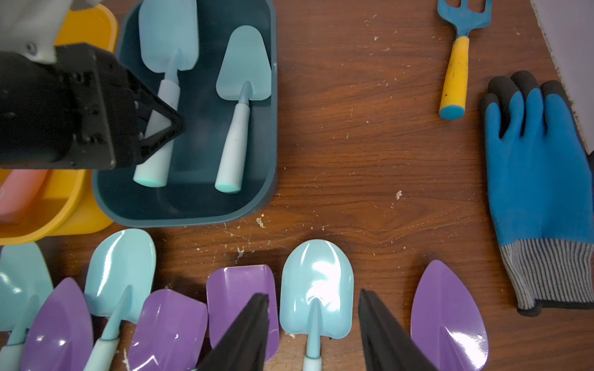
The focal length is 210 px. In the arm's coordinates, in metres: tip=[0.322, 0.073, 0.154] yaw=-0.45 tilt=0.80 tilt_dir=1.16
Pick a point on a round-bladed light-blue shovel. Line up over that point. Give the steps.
Round-bladed light-blue shovel: pixel (317, 282)
Spot straight below the gripper: (314, 282)
Gap right in the picture: about 0.003 m
Gap up in the picture: about 0.000 m
Picture right, in the arm's axes = (cos(yaw), sin(yaw)) = (cos(-0.45), sin(-0.45)) = (0.900, -0.435)
Picture up, in the arm's axes = (-sin(yaw), cos(yaw)) = (0.435, 0.900)
Move = gap right * picture right + gap up * picture up = 0.003 * (0.900, -0.435) + 0.000 * (0.435, 0.900) = (0.003, -0.001) m
Goal = tip + move = (0.322, 0.073) + (0.003, -0.001) = (0.325, 0.072) m
Distance to move = sqrt(0.003^2 + (-0.001)^2) = 0.003 m
Already lined up (within 0.02 m)? 0.003 < 0.02, so yes
